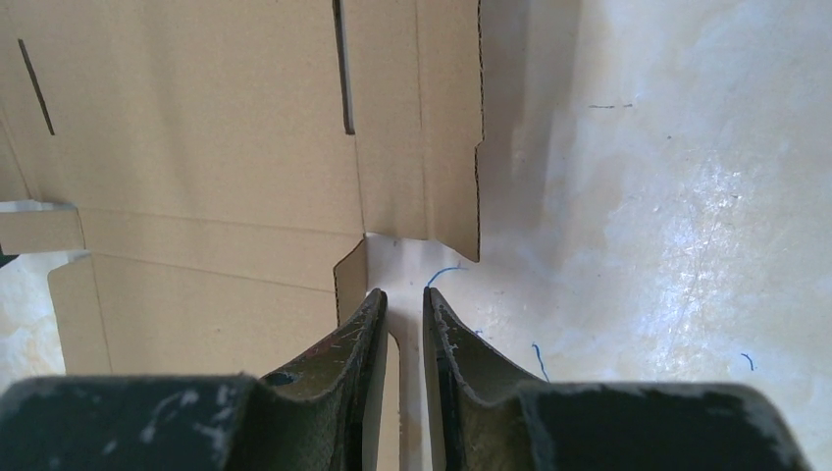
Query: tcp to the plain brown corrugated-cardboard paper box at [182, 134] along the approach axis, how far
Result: 9.0 centimetres
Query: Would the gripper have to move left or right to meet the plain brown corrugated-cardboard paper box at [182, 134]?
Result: left
